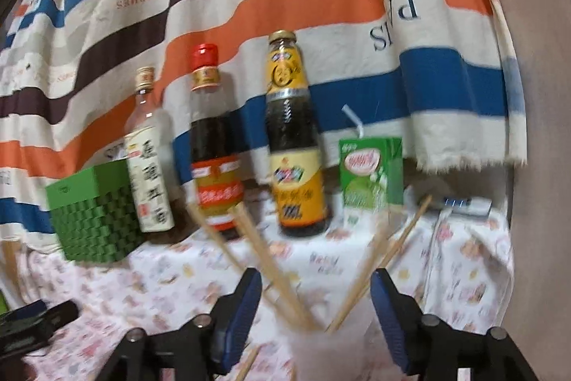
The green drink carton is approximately 72 mm in width.
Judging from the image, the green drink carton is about 103 mm long.
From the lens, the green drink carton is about 255 mm away.
